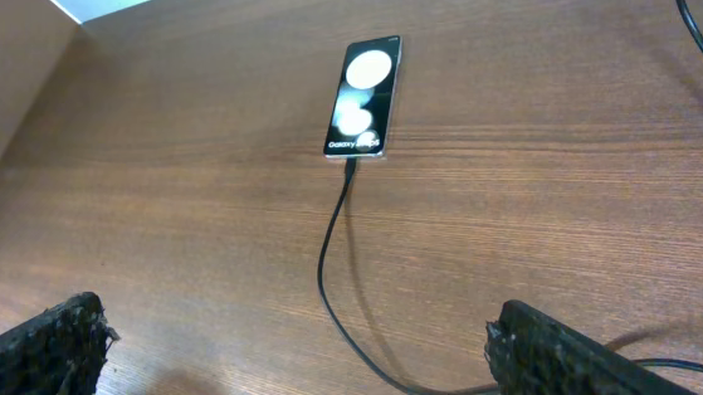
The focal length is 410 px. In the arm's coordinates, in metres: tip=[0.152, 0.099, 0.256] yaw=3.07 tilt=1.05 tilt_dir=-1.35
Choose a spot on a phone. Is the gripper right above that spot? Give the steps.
Phone: pixel (364, 100)
Spot straight below the gripper: (469, 386)
Offset right in the image ≈ -0.059 m
Offset up in the image ≈ 0.297 m
Image right, in the arm's axes = (cos(yaw), sin(yaw)) = (cos(3.07), sin(3.07)) = (-0.997, 0.072)
Image up, in the arm's axes = (-sin(yaw), cos(yaw)) = (-0.072, -0.997)
Move = offset right × image right + offset up × image up = -0.059 × (-0.997, 0.072) + 0.297 × (-0.072, -0.997) = (0.037, -0.300) m
Target = tip + move = (0.152, 0.099) + (0.037, -0.300) = (0.189, -0.201) m
Length of the move = √(0.037² + (-0.300)²) = 0.302 m
Lined up (within 0.02 m)? 0.302 ≥ 0.02, so no
